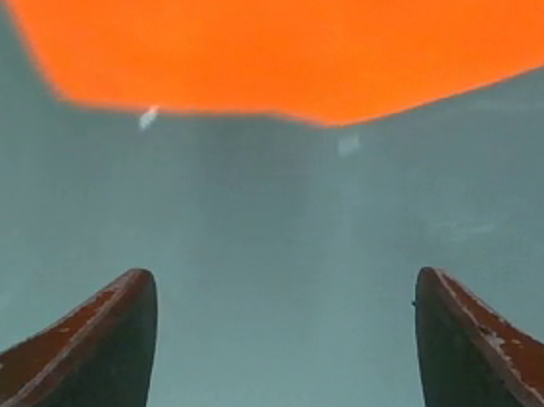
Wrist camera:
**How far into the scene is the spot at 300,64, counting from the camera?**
7.7in

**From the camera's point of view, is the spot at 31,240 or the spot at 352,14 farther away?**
the spot at 31,240

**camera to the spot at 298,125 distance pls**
8.9in

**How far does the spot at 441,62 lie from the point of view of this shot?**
7.3in

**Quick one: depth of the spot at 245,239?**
9.2in

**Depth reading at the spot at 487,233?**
9.1in

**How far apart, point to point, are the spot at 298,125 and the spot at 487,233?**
2.6in

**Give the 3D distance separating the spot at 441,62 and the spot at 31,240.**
5.3in

